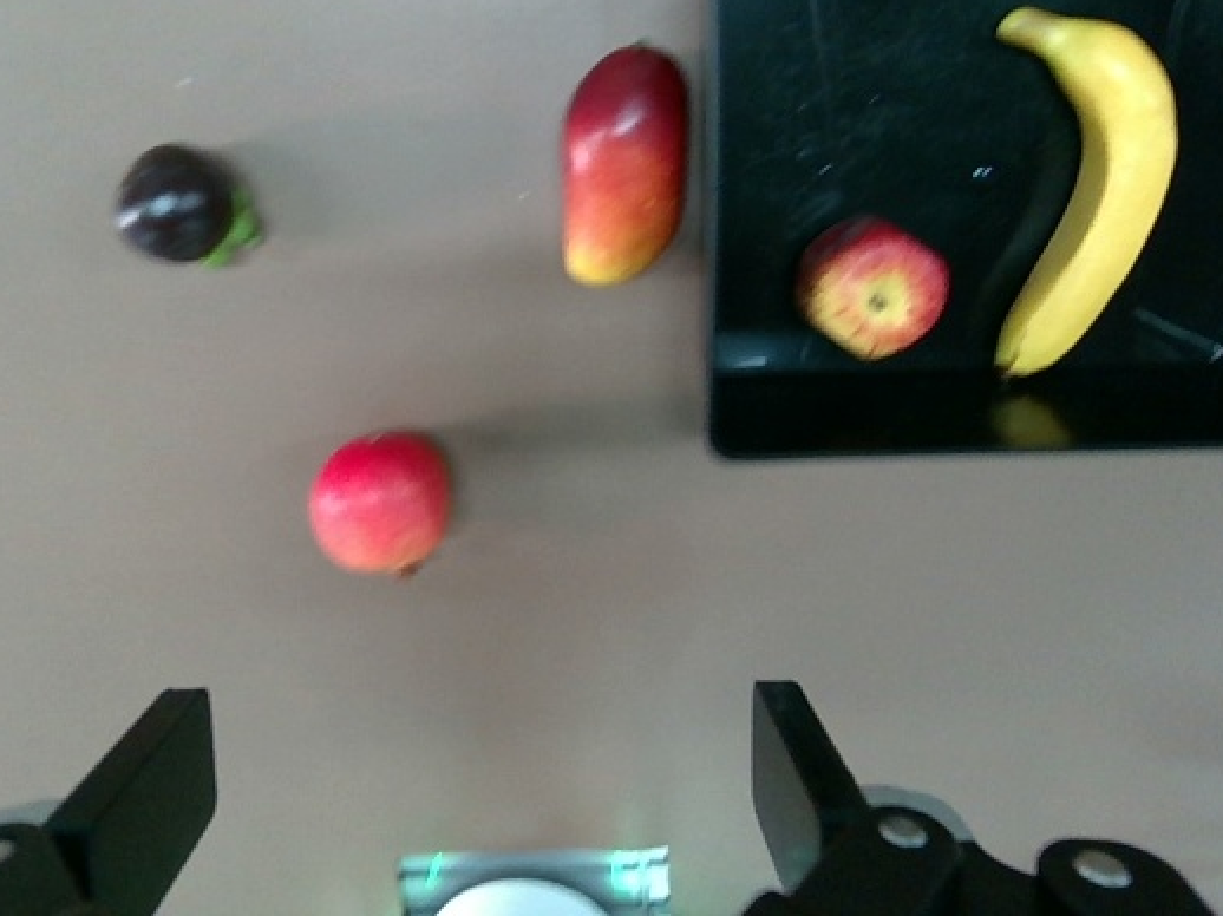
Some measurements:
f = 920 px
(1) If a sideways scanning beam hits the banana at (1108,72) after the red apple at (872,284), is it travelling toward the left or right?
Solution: right
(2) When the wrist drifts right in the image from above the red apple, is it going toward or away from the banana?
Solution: toward
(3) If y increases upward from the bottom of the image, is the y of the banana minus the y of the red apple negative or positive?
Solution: positive
